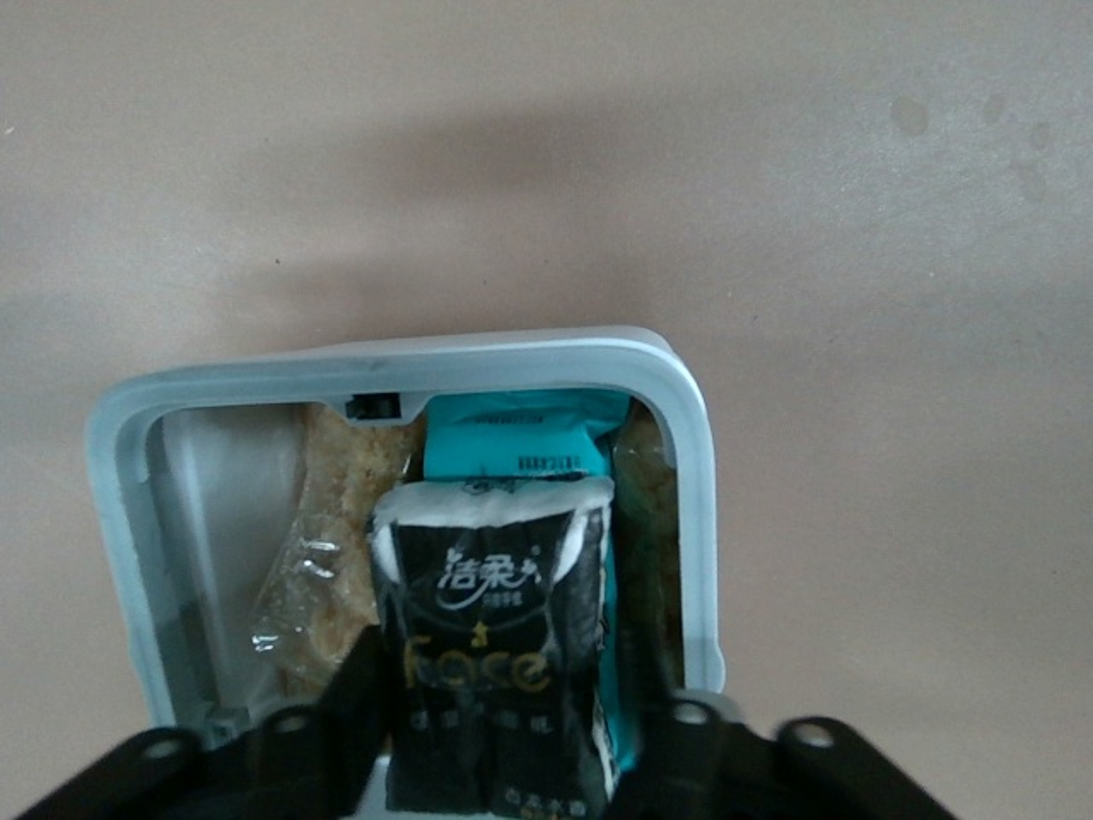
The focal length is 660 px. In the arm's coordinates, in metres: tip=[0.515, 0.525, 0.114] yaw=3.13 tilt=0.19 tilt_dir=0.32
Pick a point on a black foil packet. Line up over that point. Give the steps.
Black foil packet: pixel (492, 658)
Where the gripper would land: (507, 653)
Error right in the picture ≈ 0.003 m
Error up in the picture ≈ 0.013 m
Picture right, in the arm's axes = (cos(yaw), sin(yaw)) = (cos(3.13), sin(3.13)) = (-1.000, 0.012)
Picture up, in the arm's axes = (-sin(yaw), cos(yaw)) = (-0.012, -1.000)
Move = error right × picture right + error up × picture up = 0.003 × (-1.000, 0.012) + 0.013 × (-0.012, -1.000) = (-0.003, -0.013) m
New position = tip + move = (0.515, 0.525) + (-0.003, -0.013) = (0.512, 0.512) m
Distance to move = √((-0.003)² + (-0.013)²) = 0.013 m
Lined up to begin with (within 0.02 m)? 0.013 < 0.02, so yes
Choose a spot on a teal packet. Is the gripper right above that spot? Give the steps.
Teal packet: pixel (513, 445)
Where the gripper would land: (507, 653)
Error right in the picture ≈ 0.000 m
Error up in the picture ≈ 0.052 m
Picture right, in the arm's axes = (cos(yaw), sin(yaw)) = (cos(3.13), sin(3.13)) = (-1.000, 0.012)
Picture up, in the arm's axes = (-sin(yaw), cos(yaw)) = (-0.012, -1.000)
Move = error right × picture right + error up × picture up = 0.000 × (-1.000, 0.012) + 0.052 × (-0.012, -1.000) = (-0.001, -0.052) m
New position = tip + move = (0.515, 0.525) + (-0.001, -0.052) = (0.514, 0.473) m
Distance to move = √((-0.001)² + (-0.052)²) = 0.052 m
Lined up (within 0.02 m)? 0.052 ≥ 0.02, so no
